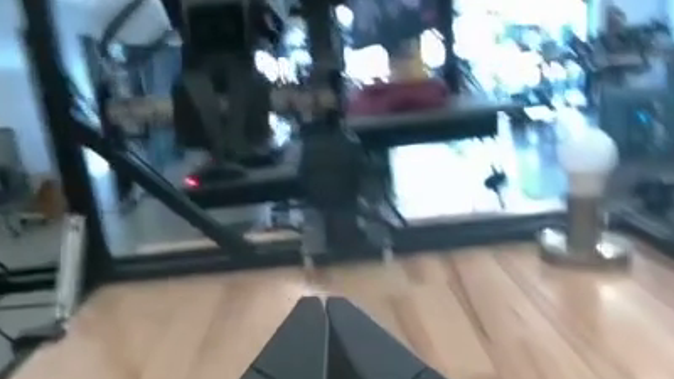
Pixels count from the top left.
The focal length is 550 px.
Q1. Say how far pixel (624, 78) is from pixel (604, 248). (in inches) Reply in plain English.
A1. distance from pixel (624, 78) to pixel (604, 248) is roughly 159.3 inches

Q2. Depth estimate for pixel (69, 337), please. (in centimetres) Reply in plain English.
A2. The distance between the lens and pixel (69, 337) is 59.4 centimetres.

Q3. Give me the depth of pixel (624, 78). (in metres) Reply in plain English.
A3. Pixel (624, 78) is at a depth of 4.225 metres.

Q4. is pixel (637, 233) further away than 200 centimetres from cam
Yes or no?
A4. No.

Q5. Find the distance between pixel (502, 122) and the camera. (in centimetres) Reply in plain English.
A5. Pixel (502, 122) sits 108.5 centimetres from the camera.

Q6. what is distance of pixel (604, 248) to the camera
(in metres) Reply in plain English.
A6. Pixel (604, 248) has a depth from the camera of 0.667 metres.

